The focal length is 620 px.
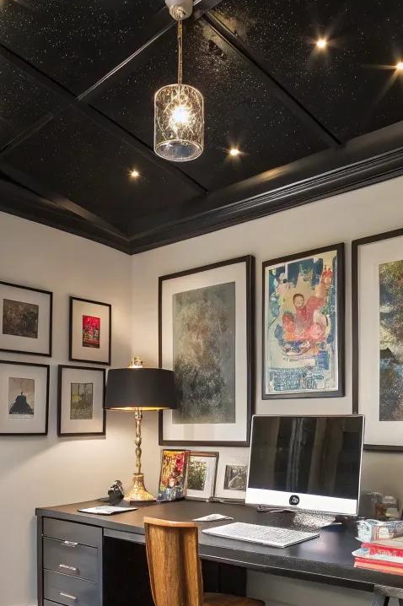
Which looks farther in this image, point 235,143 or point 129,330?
point 129,330

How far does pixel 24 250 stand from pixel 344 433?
2026mm

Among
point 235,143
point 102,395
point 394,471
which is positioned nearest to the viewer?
point 394,471

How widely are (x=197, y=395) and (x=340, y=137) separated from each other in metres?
1.55

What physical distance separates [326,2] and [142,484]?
240 centimetres

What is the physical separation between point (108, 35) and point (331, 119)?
1.02 metres

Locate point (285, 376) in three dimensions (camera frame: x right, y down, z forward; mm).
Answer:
(426, 385, 3146)

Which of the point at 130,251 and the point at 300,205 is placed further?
the point at 130,251

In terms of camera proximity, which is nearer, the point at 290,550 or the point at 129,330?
the point at 290,550

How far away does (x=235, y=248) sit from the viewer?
11.6 feet

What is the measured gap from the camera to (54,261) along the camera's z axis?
3662 millimetres

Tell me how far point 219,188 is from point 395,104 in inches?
43.1

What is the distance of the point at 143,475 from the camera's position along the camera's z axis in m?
3.75

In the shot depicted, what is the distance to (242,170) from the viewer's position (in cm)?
338

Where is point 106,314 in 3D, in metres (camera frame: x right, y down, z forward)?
(-0.59, 0.09, 3.89)

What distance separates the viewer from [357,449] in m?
2.49

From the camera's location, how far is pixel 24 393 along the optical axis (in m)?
3.38

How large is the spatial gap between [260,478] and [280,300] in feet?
3.06

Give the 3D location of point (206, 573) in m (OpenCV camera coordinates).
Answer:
(0.03, 1.45, 3.18)

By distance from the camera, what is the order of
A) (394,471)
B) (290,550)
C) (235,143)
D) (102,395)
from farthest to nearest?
(102,395)
(235,143)
(394,471)
(290,550)

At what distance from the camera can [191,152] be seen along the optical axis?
83.7 inches

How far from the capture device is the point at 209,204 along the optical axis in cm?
360

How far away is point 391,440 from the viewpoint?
8.83ft
